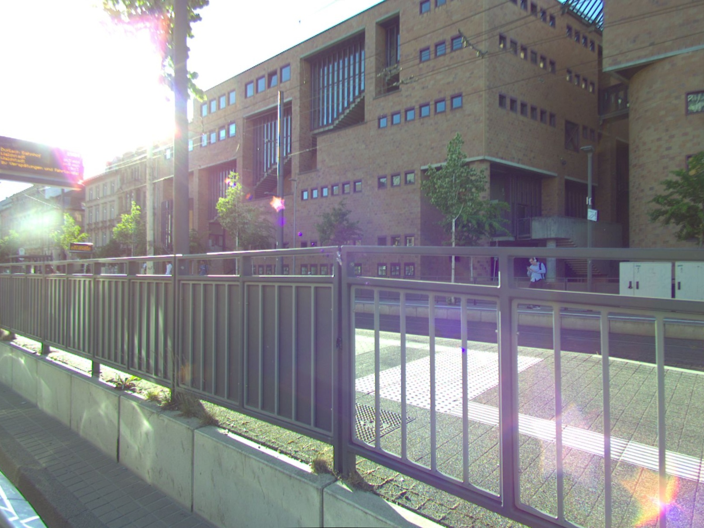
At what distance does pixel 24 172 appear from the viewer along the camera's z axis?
834 cm

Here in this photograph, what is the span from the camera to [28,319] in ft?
16.3

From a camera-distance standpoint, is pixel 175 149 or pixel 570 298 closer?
pixel 175 149

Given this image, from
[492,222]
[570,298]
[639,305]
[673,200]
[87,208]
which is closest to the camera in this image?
[639,305]

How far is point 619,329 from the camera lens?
9769 millimetres

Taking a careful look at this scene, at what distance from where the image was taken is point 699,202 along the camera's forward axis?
1909 centimetres

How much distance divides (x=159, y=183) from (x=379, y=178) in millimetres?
34940

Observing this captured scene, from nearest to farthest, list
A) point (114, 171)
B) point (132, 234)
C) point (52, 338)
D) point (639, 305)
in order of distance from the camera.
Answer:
point (52, 338) < point (639, 305) < point (132, 234) < point (114, 171)

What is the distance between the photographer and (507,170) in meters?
30.9

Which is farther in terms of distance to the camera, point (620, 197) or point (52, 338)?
point (620, 197)

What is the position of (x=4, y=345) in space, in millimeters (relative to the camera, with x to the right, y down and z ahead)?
(-4178, 951, 5189)

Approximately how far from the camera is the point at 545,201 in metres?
33.4

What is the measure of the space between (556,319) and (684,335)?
2423 millimetres

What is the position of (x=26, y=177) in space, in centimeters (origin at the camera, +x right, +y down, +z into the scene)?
(-633, -163, 839)

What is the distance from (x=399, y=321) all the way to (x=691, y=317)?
7.02 meters

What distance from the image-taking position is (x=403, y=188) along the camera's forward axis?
31.4 m

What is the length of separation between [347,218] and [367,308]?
2113cm

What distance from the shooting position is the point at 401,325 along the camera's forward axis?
36.9ft

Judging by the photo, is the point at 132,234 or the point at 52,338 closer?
the point at 52,338

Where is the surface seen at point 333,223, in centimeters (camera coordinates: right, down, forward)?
(-130, -268, 3011)

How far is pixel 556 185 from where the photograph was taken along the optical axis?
32.8 meters

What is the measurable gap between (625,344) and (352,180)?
2780 centimetres

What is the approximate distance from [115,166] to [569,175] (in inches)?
2432
